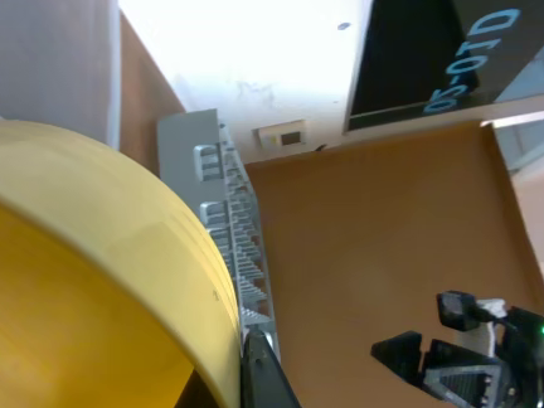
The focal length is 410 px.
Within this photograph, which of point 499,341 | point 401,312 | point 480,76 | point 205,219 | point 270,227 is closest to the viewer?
point 499,341

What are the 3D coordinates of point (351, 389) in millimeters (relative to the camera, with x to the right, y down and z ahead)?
(203, 477, 1058)

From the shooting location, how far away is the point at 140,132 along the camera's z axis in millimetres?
575

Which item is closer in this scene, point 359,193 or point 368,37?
point 368,37

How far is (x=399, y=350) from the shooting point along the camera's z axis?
53.0cm

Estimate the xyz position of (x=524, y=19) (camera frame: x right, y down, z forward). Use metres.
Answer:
(0.485, -0.356, 0.822)

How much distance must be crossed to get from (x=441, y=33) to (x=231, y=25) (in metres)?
0.419

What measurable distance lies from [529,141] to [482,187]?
0.724 ft

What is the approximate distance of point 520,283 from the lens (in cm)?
111.1

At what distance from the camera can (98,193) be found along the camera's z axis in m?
0.072

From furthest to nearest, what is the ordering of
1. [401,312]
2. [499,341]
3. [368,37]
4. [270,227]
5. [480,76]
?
[270,227] → [401,312] → [480,76] → [368,37] → [499,341]

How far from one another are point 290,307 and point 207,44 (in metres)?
0.722

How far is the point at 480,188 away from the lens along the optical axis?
1190 millimetres

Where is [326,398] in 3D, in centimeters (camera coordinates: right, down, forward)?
(14.0, 50.3, 106.0)

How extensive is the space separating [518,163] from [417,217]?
1.138 ft

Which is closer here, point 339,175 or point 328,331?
point 328,331

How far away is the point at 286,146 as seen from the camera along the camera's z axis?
46.74 inches

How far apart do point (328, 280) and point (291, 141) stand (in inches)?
15.64

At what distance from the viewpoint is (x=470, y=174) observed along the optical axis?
1.202 m

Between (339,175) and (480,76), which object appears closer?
(480,76)

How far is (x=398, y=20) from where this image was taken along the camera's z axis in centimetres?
74.6

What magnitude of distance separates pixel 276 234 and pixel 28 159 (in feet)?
3.679

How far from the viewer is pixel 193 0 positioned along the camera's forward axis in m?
0.594
